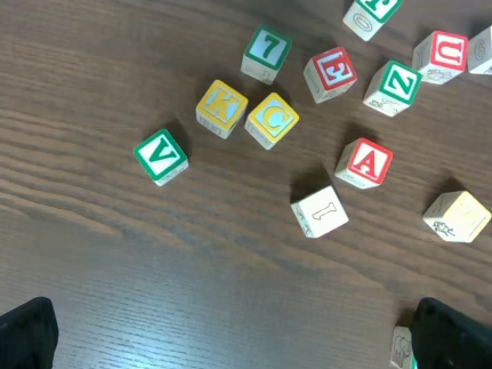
Prompt: What's the approach distance from the fingertips to the wooden cube at (458, 217)?
(A) 2.4 inches (B) 4.1 inches (C) 6.9 inches
Response: (C) 6.9 inches

Prompt: From the wrist camera view, is the wooden cube at (458, 217) on the gripper's left side?
(A) No (B) Yes
Response: (A) No

Prompt: Lateral offset direction of the yellow cube at (272, 119) relative to the TCP: left or right?
(A) right (B) left
Response: (A) right

